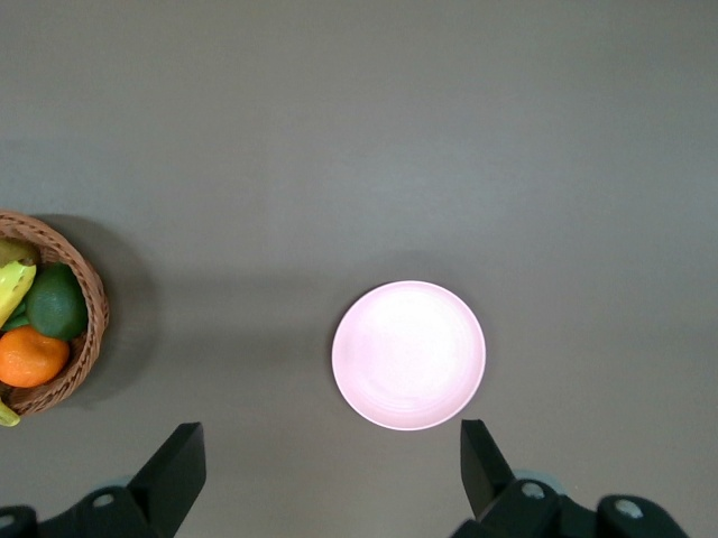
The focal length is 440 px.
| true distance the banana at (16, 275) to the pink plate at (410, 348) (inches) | 18.1 |
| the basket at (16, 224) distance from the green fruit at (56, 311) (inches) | 4.2 |
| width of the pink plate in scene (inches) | 7.7 |
